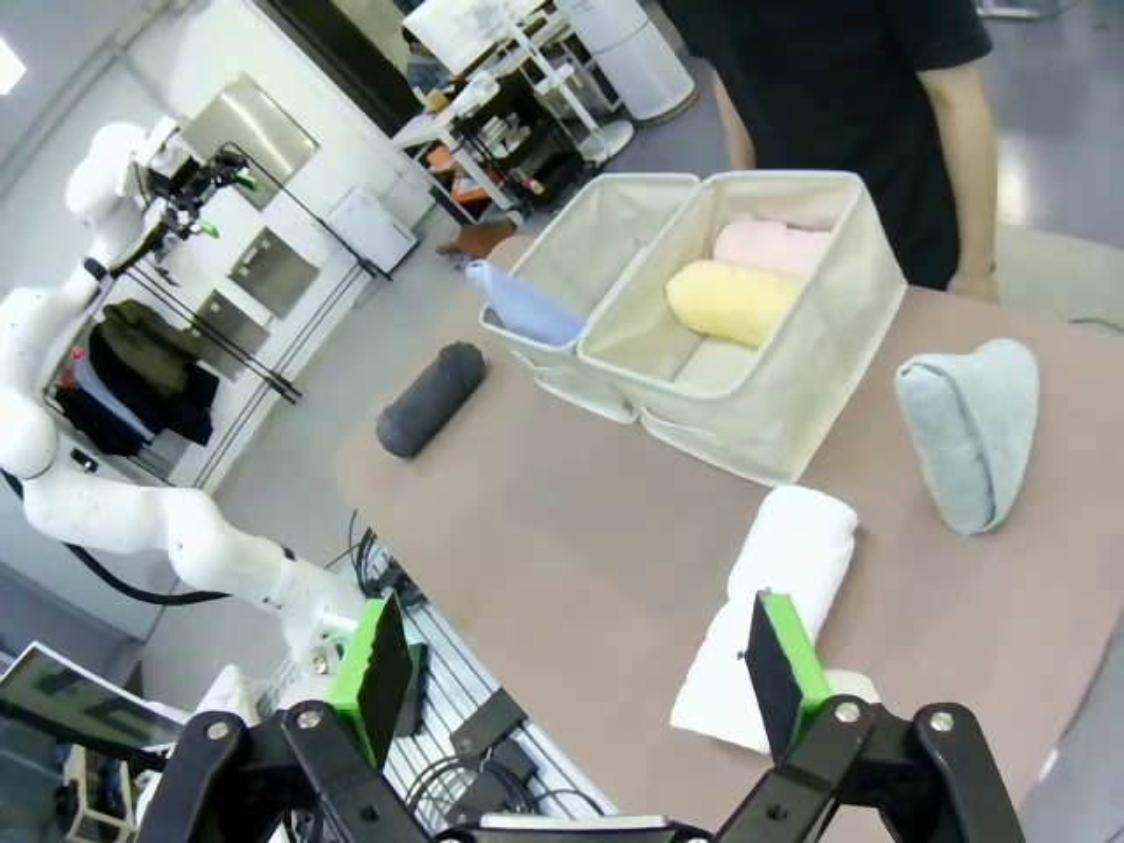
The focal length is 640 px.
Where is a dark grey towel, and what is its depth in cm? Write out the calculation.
Pixel: (443, 387)
Endpoints: (385, 449), (478, 350)
Span in pixels = √((478 - 385)² + (449 - 350)²) = 136 px
Physical span ≈ 21.1 cm
Distance from the camera = focal length × physical span / span in pixels = 640 × 21.1 / 136 = 99.3 cm
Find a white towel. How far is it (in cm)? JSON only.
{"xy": [798, 548], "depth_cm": 46.5}
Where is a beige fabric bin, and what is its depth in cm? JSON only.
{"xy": [750, 411], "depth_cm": 51.0}
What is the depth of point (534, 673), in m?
0.637
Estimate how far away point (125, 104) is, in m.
2.973
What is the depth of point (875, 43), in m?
0.531
